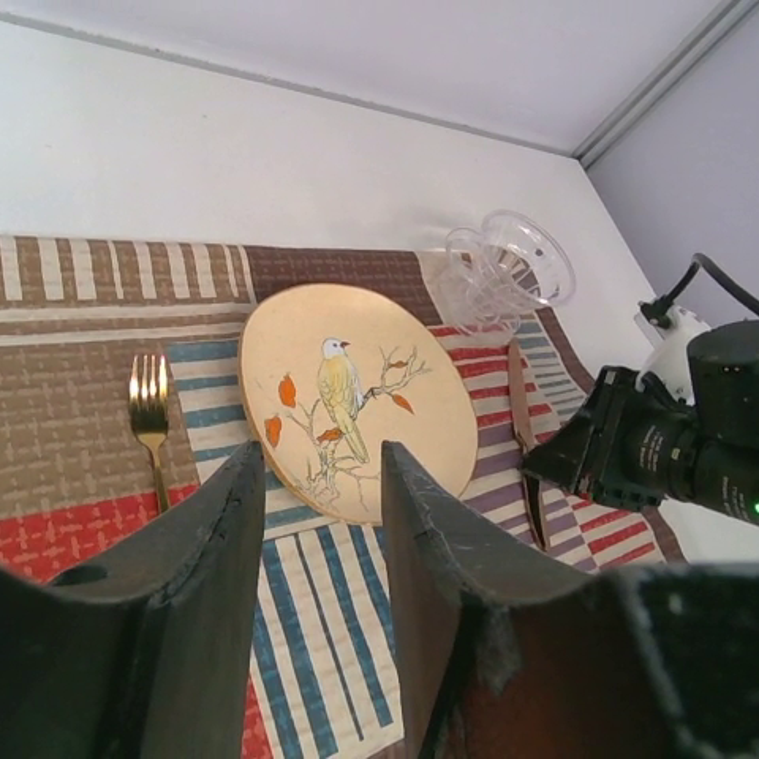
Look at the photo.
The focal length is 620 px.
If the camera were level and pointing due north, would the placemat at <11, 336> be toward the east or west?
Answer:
West.
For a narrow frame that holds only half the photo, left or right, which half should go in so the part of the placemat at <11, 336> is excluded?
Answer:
Right.
